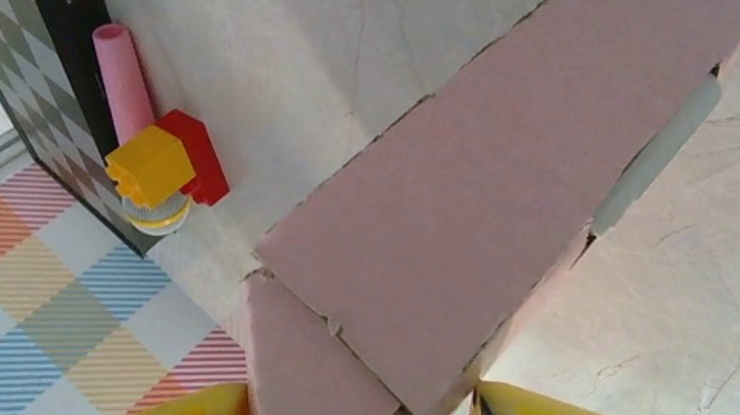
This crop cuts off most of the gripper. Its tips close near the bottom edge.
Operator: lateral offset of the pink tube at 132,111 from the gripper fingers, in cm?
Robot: Left: 15.0 centimetres.
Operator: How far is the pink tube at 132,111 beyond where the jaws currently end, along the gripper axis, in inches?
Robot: 12.4 inches.
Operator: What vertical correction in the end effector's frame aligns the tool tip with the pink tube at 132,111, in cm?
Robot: Down: 6.0 centimetres.
